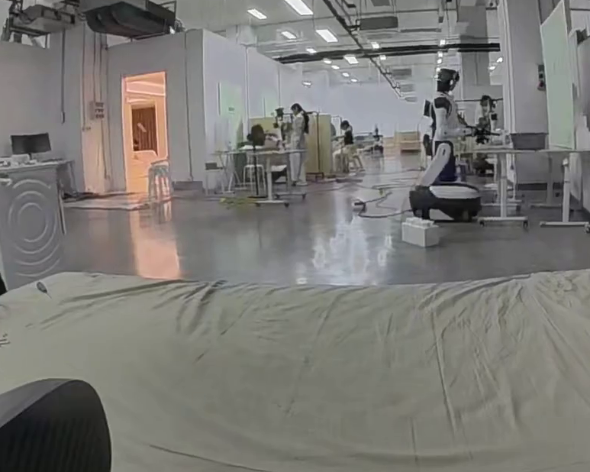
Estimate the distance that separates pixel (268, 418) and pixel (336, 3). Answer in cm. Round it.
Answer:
803
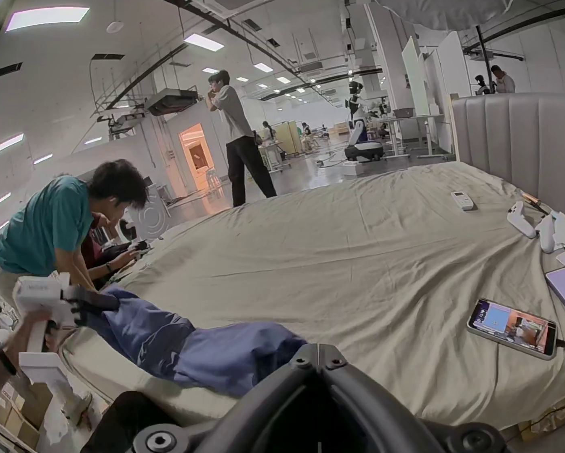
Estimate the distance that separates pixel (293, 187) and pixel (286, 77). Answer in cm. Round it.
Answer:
507
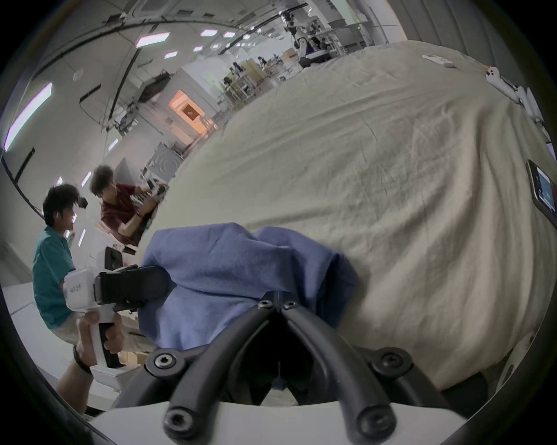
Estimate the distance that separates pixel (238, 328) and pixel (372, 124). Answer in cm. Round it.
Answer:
28
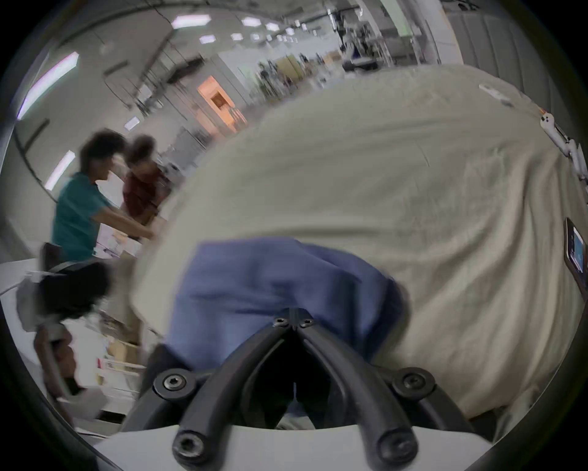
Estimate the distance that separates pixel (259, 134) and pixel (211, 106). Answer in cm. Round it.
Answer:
754
